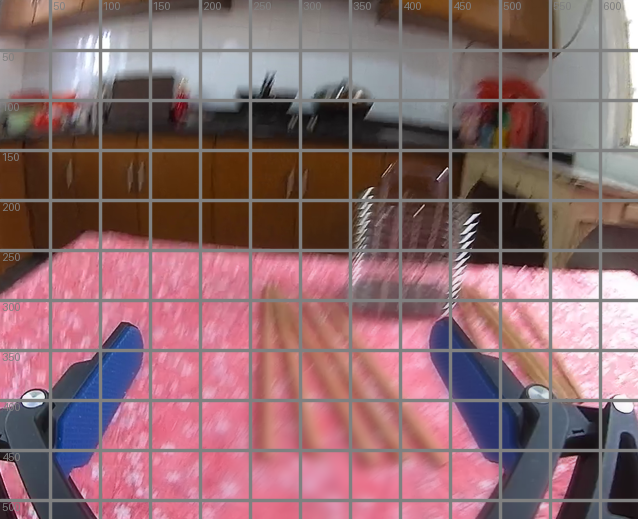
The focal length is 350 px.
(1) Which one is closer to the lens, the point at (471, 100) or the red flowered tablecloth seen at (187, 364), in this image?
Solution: The red flowered tablecloth seen at (187, 364).
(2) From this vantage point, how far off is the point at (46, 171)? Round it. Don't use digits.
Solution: One hundred thirty-two centimetres.
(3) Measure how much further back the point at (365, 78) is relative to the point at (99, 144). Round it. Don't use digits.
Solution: Fifty centimetres.
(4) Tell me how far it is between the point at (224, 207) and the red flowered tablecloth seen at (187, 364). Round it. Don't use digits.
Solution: One hundred twenty-eight centimetres.
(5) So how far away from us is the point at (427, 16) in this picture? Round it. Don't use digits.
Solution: One hundred forty-three centimetres.
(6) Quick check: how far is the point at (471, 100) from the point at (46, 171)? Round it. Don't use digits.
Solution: Two hundred fifty-one centimetres.
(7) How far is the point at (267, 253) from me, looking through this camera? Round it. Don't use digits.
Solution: One hundred fifty-nine centimetres.
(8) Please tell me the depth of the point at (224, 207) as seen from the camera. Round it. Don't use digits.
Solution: One hundred forty-nine centimetres.
